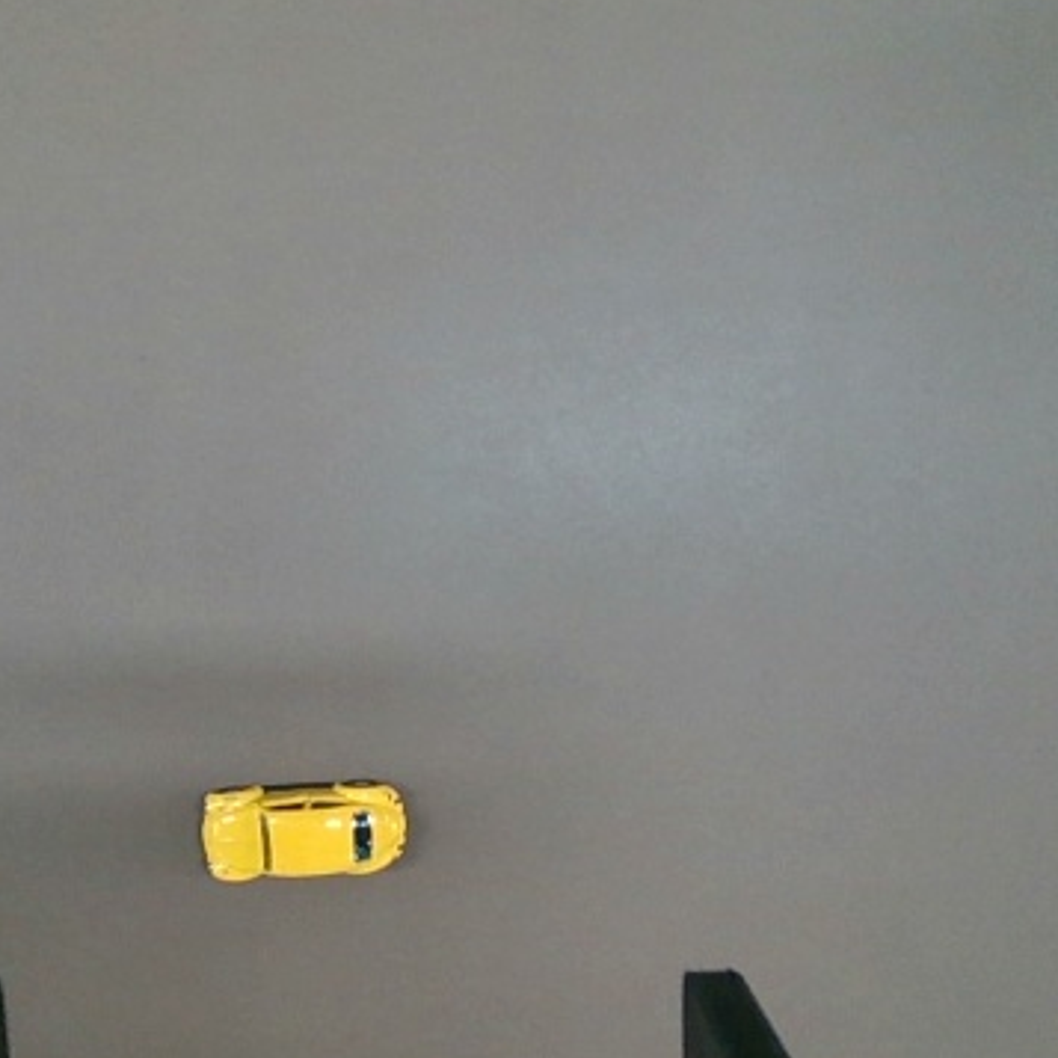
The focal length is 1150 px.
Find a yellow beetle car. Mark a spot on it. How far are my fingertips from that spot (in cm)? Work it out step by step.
Where the fingertips would meet: at (349, 991), depth ~ 16.4 cm
Yellow beetle car: at (309, 828), depth ~ 57.9 cm
Forward = object depth - fingertip depth = 57.9 - 16.4 = 41.5 cm
Right of the fingertips ~ -4.7 cm
Down from the fingertips ~ 6.9 cm
Total distance = sqrt(forward**2 + right**2 + down**2) = sqrt(41.5**2 + (-4.7)**2 + 6.9**2) = 42.3 cm
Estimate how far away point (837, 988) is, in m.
0.612
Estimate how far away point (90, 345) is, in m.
0.608
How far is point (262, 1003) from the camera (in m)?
0.623
